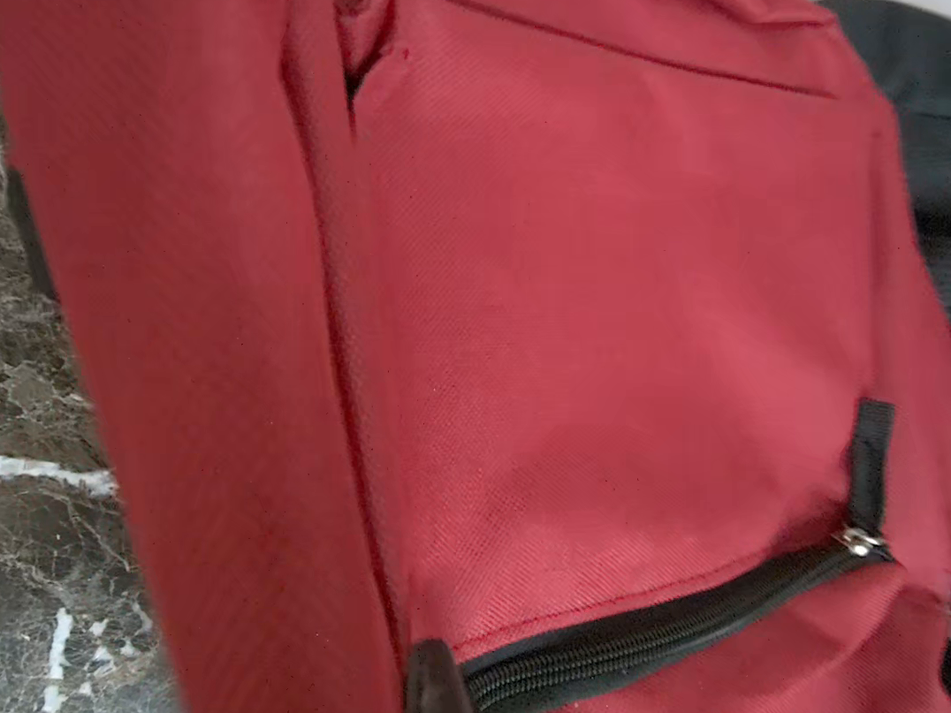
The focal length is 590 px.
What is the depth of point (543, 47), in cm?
14.9
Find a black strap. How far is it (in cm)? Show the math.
Location: (873, 423)
Endpoints: (861, 530), (875, 401)
Size in the image = √((875 - 861)² + (530 - 401)²) = 130 px
True size ≈ 4.4 cm
Depth = focal length × true size / size in the image = 590 × 4.4 / 130 = 20.0 cm
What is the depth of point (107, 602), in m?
0.26
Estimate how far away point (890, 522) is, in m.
0.20
